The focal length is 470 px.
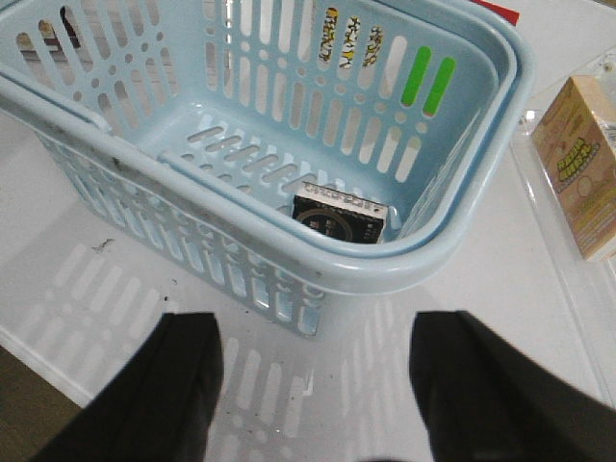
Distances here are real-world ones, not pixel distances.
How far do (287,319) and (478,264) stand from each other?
0.186 metres

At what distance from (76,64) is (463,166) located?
0.938ft

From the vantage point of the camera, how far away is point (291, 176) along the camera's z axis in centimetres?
45.2

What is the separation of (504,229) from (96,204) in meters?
0.364

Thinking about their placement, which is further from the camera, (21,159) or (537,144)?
(537,144)

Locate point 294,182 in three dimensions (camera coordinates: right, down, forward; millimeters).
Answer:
(-10, -36, 449)

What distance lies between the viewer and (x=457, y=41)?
0.322 metres

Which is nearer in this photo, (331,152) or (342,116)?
(342,116)

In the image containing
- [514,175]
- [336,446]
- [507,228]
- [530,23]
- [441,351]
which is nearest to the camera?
[441,351]

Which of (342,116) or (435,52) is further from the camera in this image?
(342,116)

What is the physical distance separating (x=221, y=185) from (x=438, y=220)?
3.93 inches

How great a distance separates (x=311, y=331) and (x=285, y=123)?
207 mm

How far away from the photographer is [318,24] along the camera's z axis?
368mm

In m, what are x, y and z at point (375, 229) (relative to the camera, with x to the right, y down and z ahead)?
(0.055, 0.008, 0.370)

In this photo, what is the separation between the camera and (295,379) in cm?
35.4

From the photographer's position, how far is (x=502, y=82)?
0.928 ft

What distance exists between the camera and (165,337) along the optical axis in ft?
0.323

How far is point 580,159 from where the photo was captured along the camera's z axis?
43.1cm

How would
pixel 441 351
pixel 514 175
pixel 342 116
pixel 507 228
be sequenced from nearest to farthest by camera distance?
pixel 441 351, pixel 342 116, pixel 507 228, pixel 514 175

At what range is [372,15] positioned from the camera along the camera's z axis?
1.118 ft

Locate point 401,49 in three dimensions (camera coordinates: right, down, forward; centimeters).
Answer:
(7.2, -12.6, 35.3)

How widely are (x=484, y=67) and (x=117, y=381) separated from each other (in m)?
0.303

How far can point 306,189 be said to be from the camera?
0.375 metres
